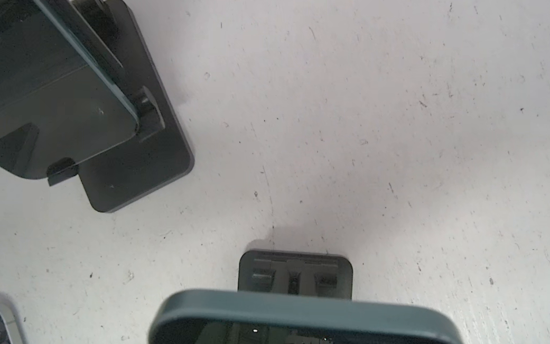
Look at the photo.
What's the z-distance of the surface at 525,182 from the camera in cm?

around 21.5 centimeters

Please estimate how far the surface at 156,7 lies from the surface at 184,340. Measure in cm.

around 23.3 centimeters

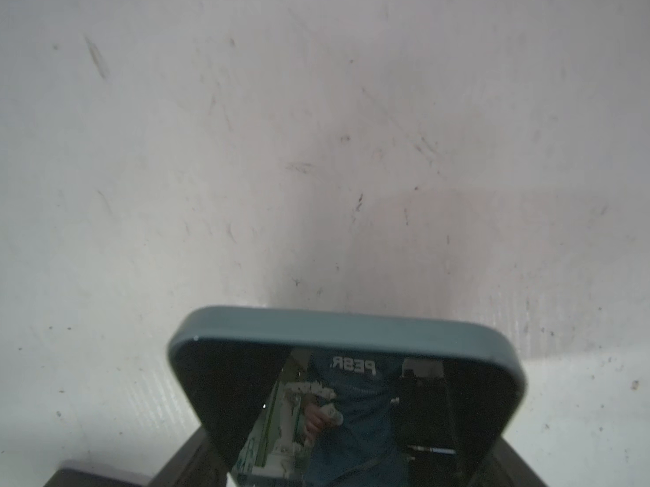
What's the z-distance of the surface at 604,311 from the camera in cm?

around 9.4 centimeters

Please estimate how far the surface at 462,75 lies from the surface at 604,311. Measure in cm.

around 8.5 centimeters

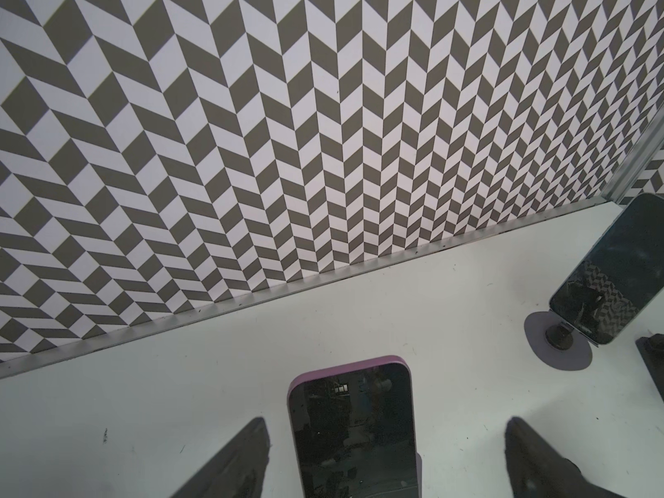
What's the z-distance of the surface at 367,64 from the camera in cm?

around 28.5 centimeters

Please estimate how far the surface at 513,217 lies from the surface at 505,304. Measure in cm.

around 22.3 centimeters

